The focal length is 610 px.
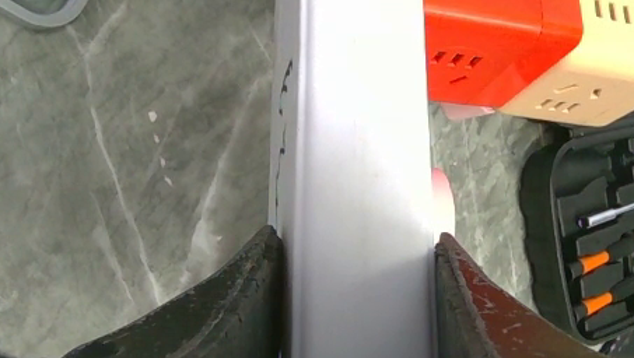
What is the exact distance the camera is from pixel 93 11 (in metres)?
0.27

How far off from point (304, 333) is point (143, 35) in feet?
0.65

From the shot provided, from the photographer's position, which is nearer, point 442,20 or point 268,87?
point 442,20

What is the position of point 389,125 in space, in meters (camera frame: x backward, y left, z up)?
(-0.131, -0.016, 0.012)

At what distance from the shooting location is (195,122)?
0.29 meters

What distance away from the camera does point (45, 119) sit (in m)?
0.26

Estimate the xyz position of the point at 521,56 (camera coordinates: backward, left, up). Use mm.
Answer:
(-188, -66, 40)

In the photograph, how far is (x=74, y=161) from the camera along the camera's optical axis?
10.26 inches

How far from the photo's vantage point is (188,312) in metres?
0.10

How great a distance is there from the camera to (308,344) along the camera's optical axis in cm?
11.8

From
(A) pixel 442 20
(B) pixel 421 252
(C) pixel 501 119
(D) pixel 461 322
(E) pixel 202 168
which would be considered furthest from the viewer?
(C) pixel 501 119

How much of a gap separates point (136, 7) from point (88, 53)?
3.0 cm

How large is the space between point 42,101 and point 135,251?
0.235 feet

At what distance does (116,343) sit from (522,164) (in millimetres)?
365

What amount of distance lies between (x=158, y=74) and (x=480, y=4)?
15.9 cm

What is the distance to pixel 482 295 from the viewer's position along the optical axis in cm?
9.9

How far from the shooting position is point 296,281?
0.400ft

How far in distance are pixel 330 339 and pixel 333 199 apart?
28 millimetres

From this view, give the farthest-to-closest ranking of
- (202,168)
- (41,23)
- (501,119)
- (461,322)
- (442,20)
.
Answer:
(501,119)
(202,168)
(41,23)
(442,20)
(461,322)

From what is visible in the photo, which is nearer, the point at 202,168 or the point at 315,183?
the point at 315,183

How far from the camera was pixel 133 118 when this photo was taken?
0.896 feet

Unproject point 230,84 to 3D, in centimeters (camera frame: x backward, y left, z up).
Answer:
(-29.6, 4.0, 4.5)
